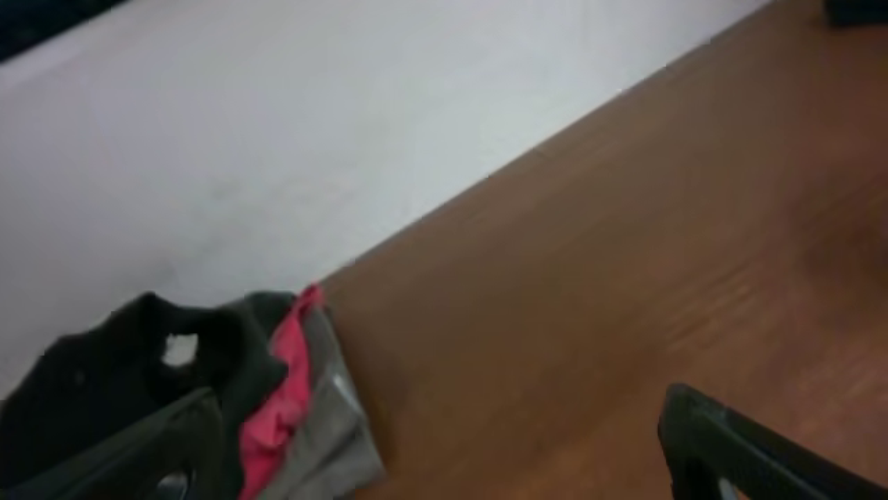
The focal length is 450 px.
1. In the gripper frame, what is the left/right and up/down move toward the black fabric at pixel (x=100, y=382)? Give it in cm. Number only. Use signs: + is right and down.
-26.1, 16.5
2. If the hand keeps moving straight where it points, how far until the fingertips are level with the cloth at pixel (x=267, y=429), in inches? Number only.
5.8
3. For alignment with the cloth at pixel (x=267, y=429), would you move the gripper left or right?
left
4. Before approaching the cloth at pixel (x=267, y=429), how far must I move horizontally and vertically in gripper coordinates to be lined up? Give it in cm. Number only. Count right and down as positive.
-12.1, 17.0
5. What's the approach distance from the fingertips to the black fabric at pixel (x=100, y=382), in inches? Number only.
7.4
